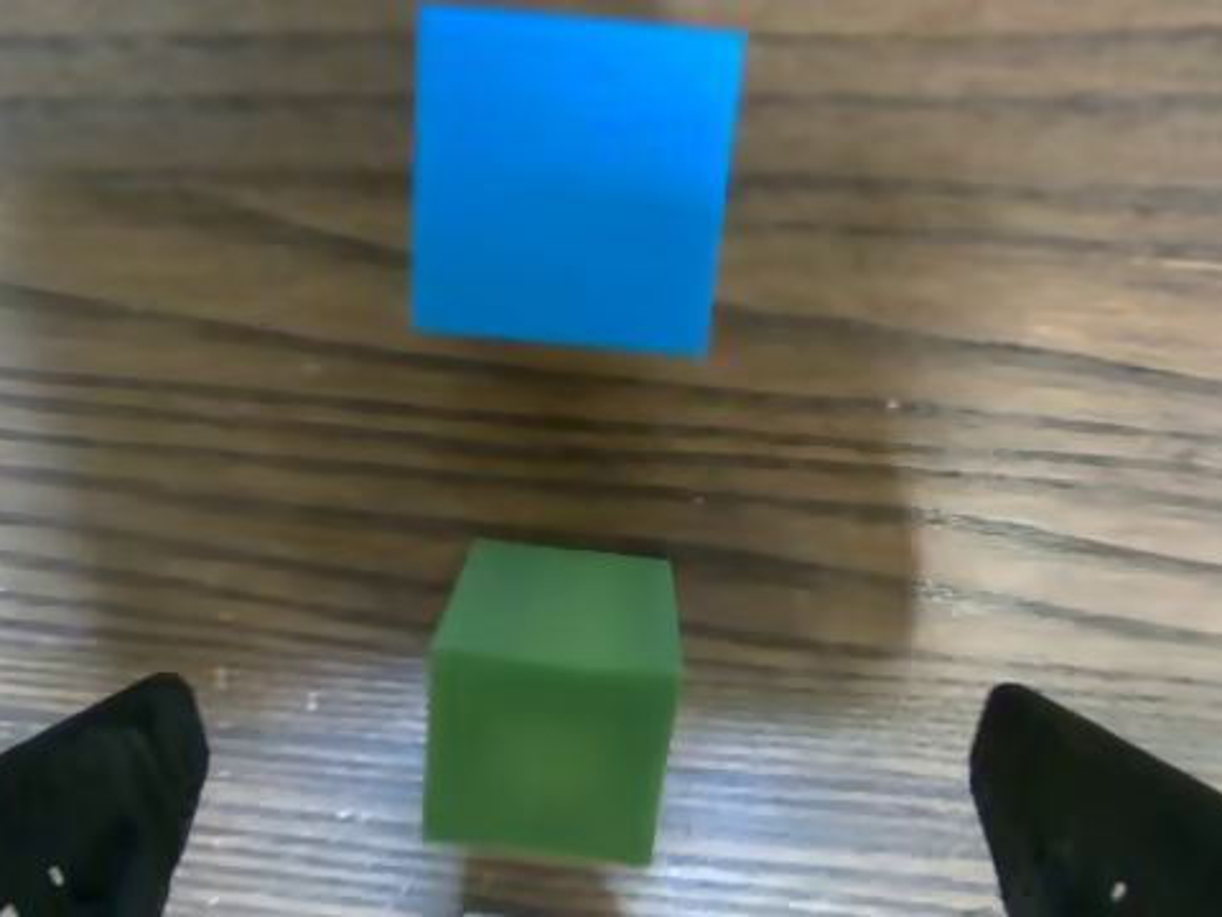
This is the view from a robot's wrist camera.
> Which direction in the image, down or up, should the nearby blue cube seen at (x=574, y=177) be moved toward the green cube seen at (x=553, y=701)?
down
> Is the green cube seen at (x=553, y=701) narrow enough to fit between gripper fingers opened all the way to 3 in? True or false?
true
